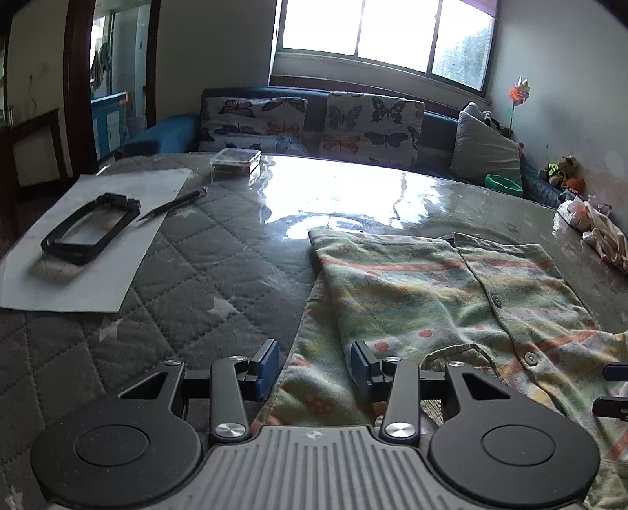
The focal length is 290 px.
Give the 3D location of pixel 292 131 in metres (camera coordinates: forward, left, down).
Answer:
(1.538, 0.140, -0.835)

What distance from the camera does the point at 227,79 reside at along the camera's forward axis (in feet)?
4.894

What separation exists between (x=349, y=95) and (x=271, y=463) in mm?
1824

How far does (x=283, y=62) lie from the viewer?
6.235 feet

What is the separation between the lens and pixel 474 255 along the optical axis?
288 mm

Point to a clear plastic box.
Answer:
(235,159)

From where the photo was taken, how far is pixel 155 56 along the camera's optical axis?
1275 millimetres

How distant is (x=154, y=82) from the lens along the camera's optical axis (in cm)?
139.5

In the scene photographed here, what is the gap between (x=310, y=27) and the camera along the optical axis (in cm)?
182.4

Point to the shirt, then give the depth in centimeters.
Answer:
(431, 297), 21.4 centimeters

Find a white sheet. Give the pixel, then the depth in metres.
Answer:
(112, 274), 0.198 metres

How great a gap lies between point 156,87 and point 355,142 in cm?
138.0

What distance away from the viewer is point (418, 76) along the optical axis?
2.047 meters

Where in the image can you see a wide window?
(385, 35)

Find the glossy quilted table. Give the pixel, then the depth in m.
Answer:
(220, 251), 0.240 m

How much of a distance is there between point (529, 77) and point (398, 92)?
126.1 cm

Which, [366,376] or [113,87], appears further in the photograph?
[113,87]

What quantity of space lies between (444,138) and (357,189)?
1.754 meters

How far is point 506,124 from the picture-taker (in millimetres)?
1995

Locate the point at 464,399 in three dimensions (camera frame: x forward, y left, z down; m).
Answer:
(0.066, -0.040, 0.033)

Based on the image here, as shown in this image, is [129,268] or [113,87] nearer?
[129,268]
